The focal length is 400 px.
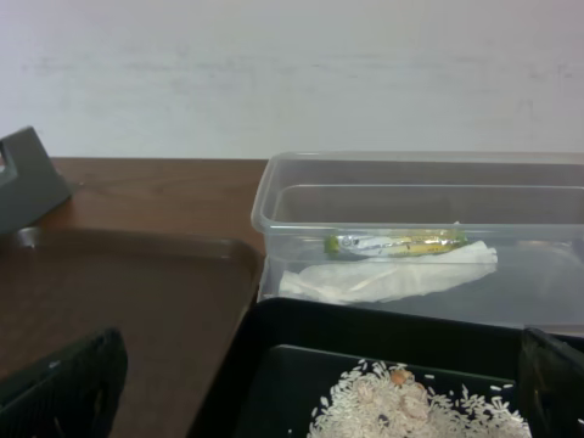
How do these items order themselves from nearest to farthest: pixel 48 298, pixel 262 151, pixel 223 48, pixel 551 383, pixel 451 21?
pixel 551 383, pixel 48 298, pixel 451 21, pixel 223 48, pixel 262 151

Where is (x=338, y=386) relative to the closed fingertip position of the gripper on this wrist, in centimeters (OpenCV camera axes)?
(2.8, 8.2, 17.8)

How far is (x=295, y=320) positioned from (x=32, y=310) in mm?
234

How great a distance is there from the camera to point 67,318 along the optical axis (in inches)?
13.49

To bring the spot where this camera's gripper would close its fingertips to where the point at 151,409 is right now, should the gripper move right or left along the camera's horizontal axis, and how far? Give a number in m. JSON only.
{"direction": "left", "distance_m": 0.098}

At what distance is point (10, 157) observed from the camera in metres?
0.457

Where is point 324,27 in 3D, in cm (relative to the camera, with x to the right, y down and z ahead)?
(4.4, -25.6, 52.2)

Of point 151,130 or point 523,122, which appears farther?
point 151,130

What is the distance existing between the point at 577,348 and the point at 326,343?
171 millimetres

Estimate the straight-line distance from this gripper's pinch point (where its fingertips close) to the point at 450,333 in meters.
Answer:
0.207

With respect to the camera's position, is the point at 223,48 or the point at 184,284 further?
the point at 223,48

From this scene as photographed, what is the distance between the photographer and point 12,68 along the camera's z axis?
23.63 inches

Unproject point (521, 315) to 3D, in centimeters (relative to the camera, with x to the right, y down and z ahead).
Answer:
(18.8, 7.9, 31.1)

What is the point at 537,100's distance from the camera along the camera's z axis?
53.5 centimetres

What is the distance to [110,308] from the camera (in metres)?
0.352

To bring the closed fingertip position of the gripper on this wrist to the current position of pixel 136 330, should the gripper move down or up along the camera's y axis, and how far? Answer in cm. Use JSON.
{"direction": "down", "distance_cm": 5.6}

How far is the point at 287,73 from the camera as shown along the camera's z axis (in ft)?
1.832

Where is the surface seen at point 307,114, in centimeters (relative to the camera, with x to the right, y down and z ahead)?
(2.4, -15.4, 58.5)

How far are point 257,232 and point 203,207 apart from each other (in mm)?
96

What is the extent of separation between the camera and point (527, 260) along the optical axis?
301 mm

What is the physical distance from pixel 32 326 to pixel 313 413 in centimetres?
24.4

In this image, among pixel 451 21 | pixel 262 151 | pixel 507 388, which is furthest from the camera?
pixel 262 151

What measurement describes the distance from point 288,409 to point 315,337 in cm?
5.6

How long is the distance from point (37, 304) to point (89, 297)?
43 millimetres

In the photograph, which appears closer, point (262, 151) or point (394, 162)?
point (394, 162)

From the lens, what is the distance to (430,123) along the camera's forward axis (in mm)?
570

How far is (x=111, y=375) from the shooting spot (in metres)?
0.092
